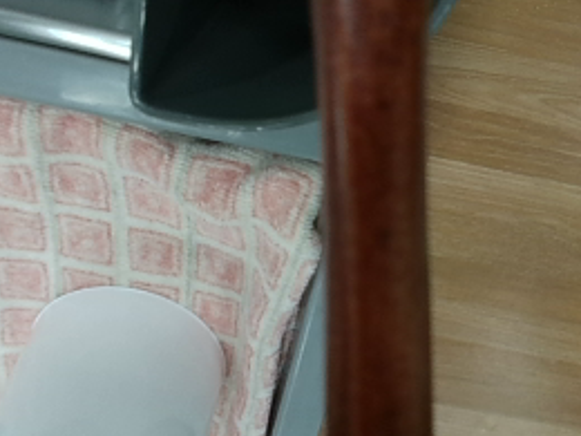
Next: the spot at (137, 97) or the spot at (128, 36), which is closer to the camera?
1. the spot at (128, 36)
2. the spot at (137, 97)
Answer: 2
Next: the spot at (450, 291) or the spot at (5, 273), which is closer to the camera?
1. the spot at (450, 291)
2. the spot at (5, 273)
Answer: 2
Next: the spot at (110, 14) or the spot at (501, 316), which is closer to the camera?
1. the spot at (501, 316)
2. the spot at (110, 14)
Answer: 2
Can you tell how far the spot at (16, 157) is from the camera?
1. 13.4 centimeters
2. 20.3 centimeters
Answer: 2
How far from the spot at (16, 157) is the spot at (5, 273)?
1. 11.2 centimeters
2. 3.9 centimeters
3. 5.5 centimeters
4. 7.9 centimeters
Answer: 3
